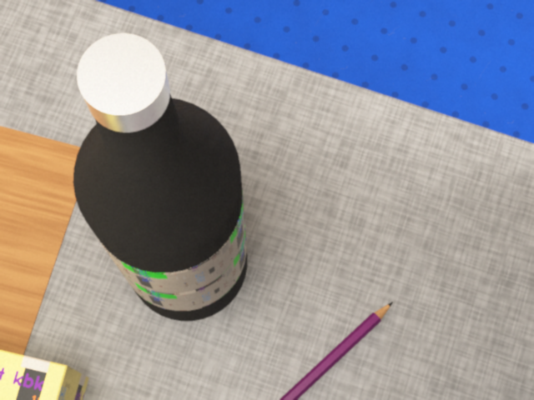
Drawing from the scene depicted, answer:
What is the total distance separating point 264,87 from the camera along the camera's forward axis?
2.138 feet

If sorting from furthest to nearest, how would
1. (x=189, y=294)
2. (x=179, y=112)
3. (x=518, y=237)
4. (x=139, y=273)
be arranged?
(x=518, y=237) → (x=189, y=294) → (x=139, y=273) → (x=179, y=112)

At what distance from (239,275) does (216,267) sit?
0.273 ft

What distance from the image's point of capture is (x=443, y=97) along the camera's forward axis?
147.4 centimetres

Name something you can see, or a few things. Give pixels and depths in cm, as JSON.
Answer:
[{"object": "bottle", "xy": [159, 183], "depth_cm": 39.2}]

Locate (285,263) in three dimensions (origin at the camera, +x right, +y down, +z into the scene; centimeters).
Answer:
(1.2, 4.1, 61.9)

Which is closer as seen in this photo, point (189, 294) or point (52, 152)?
point (189, 294)

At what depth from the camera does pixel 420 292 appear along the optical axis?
614 mm

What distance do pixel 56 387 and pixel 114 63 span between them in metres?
0.254

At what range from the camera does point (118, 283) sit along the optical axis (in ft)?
2.017

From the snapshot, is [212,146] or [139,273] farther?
[139,273]

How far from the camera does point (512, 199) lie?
0.631 metres

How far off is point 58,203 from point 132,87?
31.5cm

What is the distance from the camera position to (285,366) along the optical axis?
0.601 meters

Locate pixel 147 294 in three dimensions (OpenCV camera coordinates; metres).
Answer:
(-0.066, 0.053, 0.538)

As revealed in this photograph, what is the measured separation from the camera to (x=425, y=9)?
1514 mm

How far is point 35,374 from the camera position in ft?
1.733

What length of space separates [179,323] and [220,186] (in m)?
0.206
